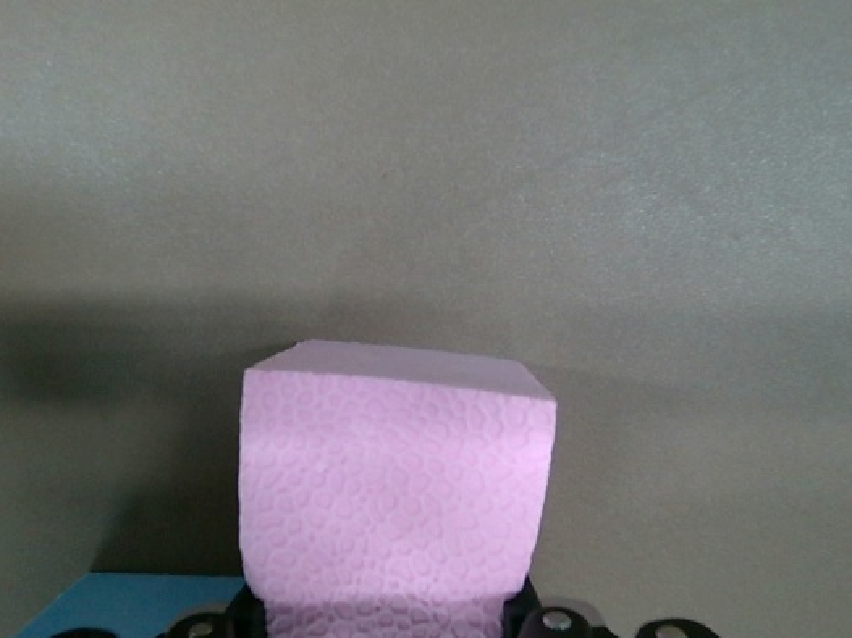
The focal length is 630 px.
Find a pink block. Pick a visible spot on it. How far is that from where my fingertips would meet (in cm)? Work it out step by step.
Where the fingertips would meet: pixel (394, 566), depth ≈ 16.4 cm
Pink block: pixel (395, 506), depth ≈ 11.8 cm
Forward = object depth - fingertip depth = 11.8 - 16.4 = -4.6 cm
Right of the fingertips ≈ 0.3 cm
Down from the fingertips ≈ -2.8 cm
Total distance = √(forward² + right² + down²) = √((-4.6)² + 0.3² + (-2.8)²) = 5.4 cm
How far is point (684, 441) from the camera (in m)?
0.183
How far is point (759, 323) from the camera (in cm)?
17.8
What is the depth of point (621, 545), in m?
0.187
